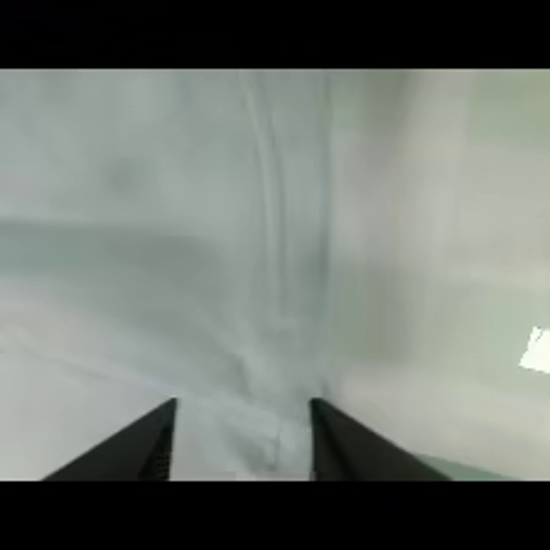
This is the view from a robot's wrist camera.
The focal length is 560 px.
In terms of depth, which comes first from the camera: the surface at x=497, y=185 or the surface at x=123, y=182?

the surface at x=497, y=185

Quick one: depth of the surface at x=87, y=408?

31.0 cm

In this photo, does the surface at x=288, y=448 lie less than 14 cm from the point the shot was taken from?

nope

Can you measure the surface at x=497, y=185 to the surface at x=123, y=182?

12.4 cm

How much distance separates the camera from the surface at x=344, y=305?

20.2 cm

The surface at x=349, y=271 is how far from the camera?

19.2 cm

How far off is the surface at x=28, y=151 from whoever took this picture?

21.3 cm

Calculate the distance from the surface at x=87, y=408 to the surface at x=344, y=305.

17.2 cm

